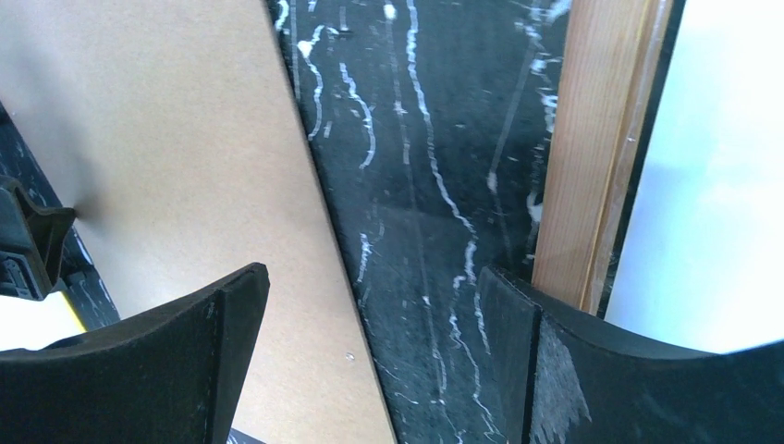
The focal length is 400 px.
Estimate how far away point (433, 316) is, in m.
0.176
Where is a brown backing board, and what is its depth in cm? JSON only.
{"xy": [616, 28], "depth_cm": 9.8}
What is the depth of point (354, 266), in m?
0.189
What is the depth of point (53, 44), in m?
0.241
